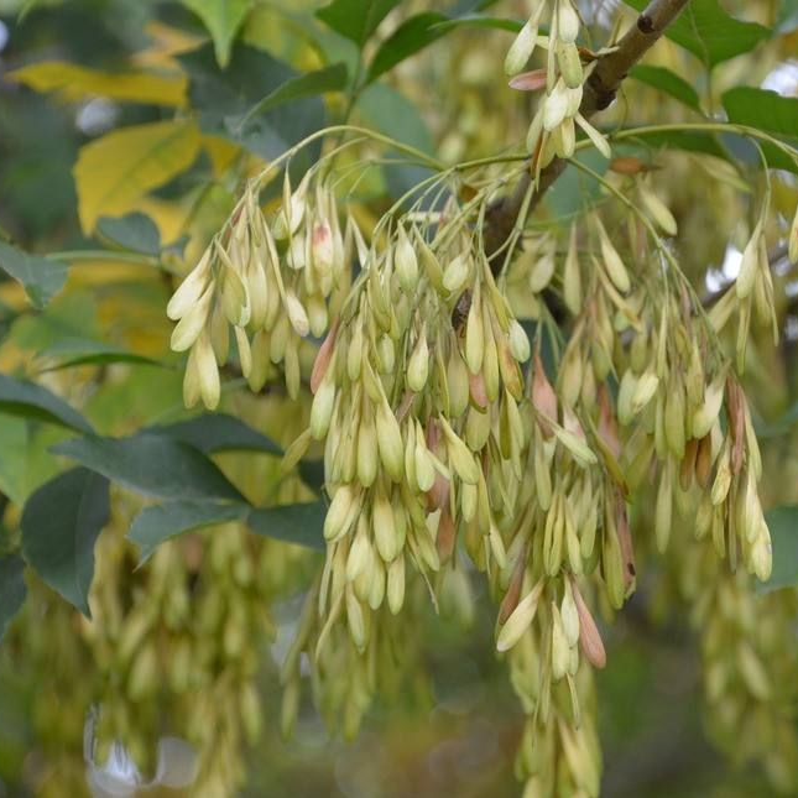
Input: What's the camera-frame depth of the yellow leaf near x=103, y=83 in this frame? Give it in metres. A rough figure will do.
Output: 0.99 m
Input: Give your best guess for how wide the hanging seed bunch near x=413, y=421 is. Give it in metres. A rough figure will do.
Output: 0.07 m
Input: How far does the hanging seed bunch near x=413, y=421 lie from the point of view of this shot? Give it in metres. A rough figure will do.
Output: 0.68 m
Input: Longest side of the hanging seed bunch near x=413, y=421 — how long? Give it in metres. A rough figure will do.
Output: 0.15 m
